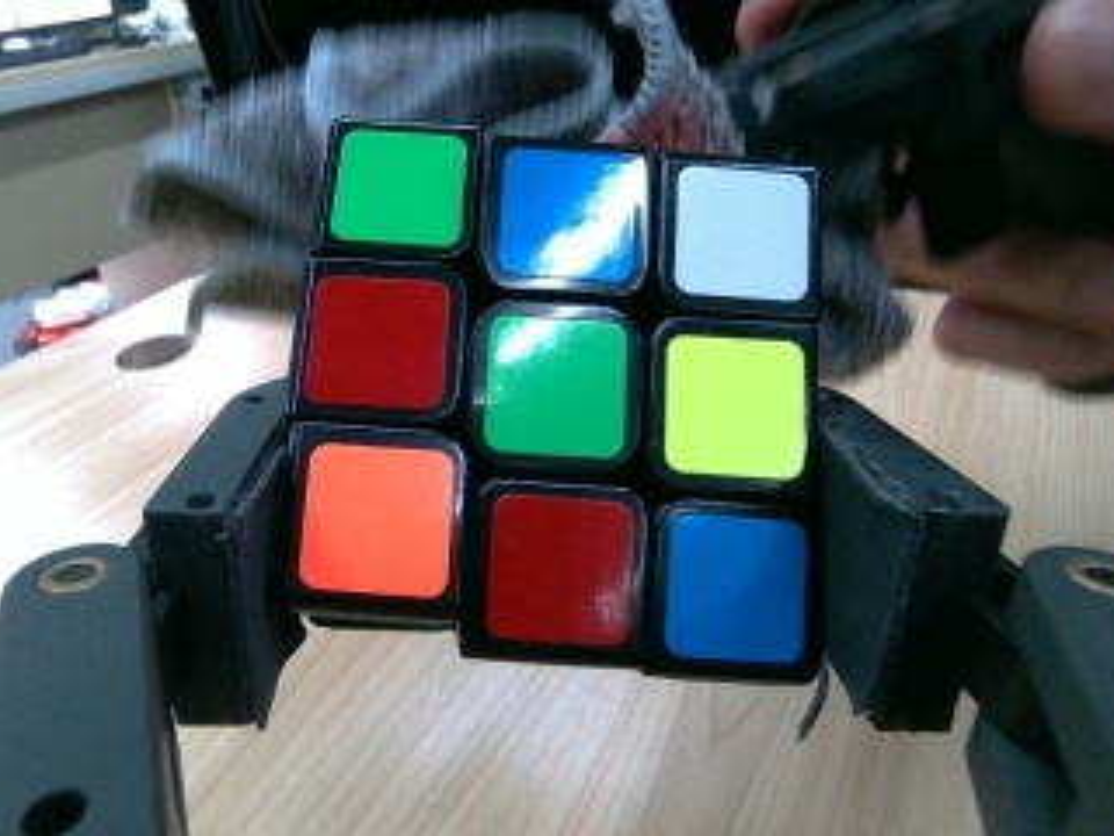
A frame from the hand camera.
- How wide does the hand have to open to take the colour puzzle cube, in centimeters?
- 6.0 centimetres or so.
